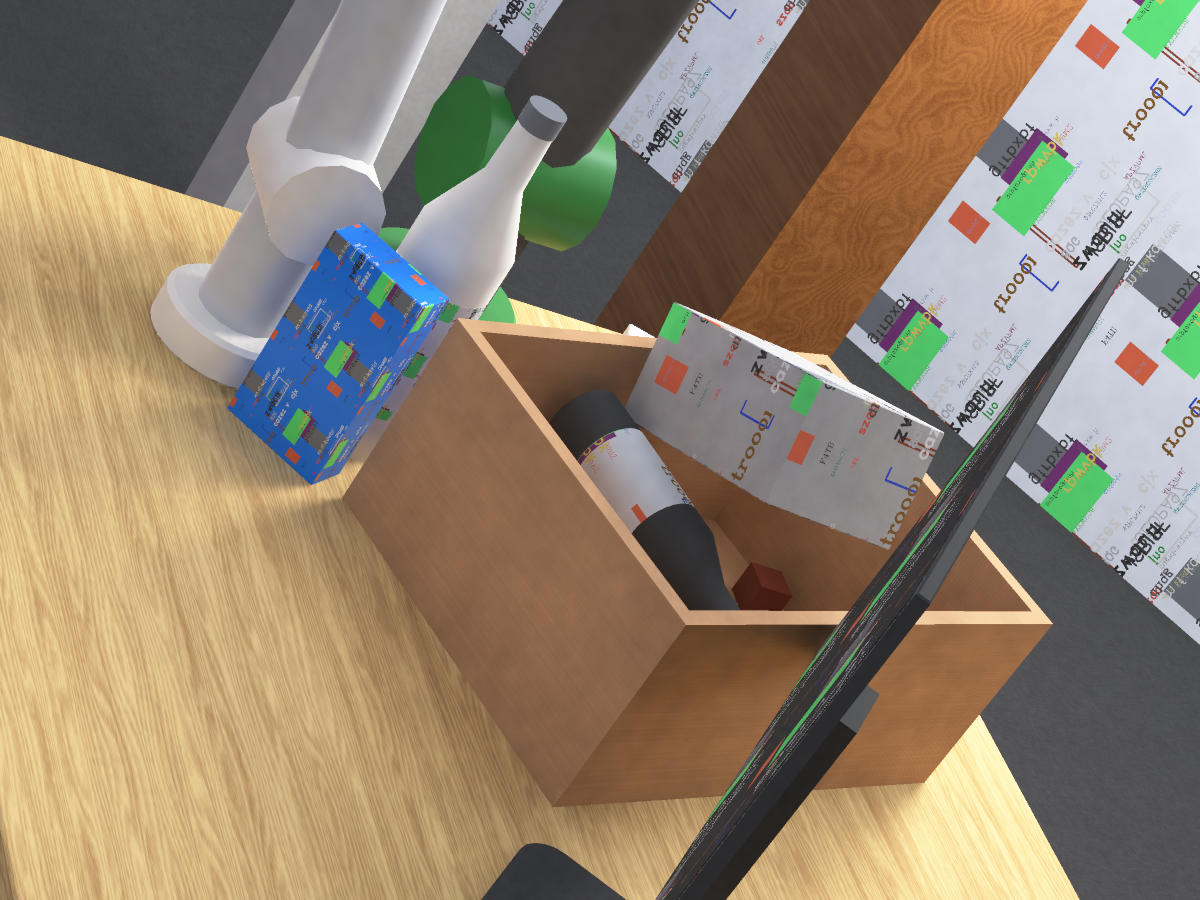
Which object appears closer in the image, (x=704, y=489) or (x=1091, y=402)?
(x=704, y=489)

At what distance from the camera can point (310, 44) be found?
3715mm

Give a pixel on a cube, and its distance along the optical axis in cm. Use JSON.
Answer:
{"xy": [761, 589], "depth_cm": 227.2}

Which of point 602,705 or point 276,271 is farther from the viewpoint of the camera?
point 276,271

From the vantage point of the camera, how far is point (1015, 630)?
2.135 m

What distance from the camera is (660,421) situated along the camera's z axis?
212.2cm

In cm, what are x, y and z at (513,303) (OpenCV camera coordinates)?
(-7.3, -12.4, 249.6)

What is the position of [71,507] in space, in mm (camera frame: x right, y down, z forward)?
(-345, 38, 1922)

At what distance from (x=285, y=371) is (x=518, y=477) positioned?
0.211 meters

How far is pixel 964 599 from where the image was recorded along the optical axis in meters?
2.202

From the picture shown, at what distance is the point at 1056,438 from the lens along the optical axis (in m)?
4.892

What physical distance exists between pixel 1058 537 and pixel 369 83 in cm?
300.5

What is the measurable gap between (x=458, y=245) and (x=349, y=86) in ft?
0.442

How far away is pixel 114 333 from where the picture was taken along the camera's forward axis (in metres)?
2.117

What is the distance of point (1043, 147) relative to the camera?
4808mm

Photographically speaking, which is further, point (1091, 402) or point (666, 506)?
point (1091, 402)

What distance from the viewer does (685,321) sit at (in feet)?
7.000

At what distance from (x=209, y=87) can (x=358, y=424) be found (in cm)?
249.0

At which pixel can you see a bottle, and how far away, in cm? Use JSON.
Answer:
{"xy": [644, 497], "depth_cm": 207.3}
